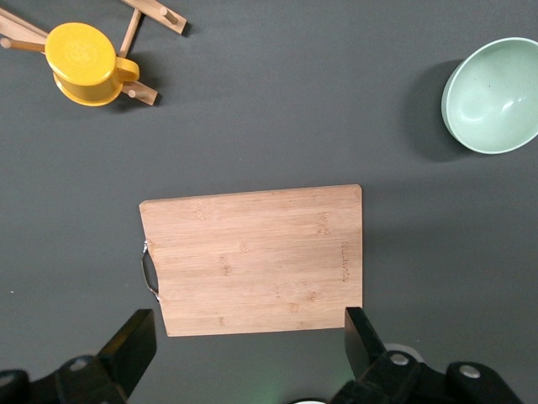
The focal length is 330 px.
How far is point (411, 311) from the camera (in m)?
0.543
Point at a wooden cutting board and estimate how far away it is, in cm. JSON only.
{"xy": [264, 261], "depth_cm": 50.9}
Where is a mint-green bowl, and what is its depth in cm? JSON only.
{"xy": [490, 94], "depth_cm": 43.8}
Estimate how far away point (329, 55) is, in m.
0.436
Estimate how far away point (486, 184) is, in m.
0.480
